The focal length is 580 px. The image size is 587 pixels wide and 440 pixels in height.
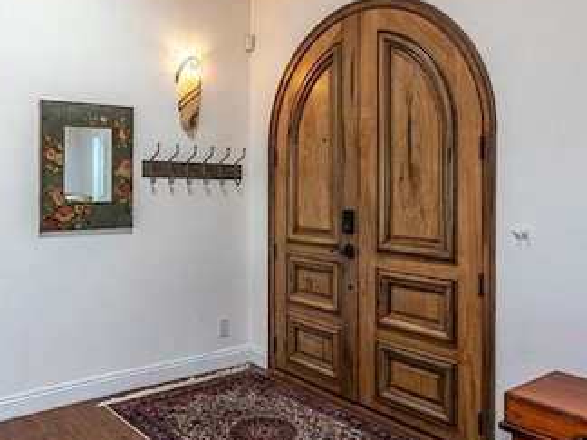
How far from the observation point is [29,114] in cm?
307

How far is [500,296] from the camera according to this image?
281 cm

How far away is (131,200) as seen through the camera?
350 cm

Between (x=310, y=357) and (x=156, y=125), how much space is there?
175cm

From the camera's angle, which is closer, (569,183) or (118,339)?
(569,183)

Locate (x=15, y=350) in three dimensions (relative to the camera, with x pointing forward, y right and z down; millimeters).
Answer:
(3113, -1545, 724)

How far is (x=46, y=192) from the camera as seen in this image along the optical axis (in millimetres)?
3143

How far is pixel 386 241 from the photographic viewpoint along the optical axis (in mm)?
3231

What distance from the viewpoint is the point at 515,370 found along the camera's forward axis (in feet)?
9.15

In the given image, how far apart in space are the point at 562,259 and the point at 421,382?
964 mm

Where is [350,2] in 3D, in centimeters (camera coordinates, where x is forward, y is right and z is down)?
(338, 32, -126)

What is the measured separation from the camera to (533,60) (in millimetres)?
2672

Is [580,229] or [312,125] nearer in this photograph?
[580,229]

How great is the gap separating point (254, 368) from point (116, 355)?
101 centimetres

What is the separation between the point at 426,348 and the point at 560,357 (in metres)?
0.64

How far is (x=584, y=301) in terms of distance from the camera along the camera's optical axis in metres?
2.57

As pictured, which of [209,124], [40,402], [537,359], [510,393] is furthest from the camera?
[209,124]

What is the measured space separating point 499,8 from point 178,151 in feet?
6.59

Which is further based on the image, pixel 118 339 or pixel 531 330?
pixel 118 339

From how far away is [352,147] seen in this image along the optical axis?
337 centimetres

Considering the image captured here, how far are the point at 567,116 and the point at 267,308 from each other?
7.36 feet

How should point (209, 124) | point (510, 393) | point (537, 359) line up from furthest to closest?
1. point (209, 124)
2. point (537, 359)
3. point (510, 393)

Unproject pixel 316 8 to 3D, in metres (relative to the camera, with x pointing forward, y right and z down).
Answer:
(3.60, 0.13, -1.32)
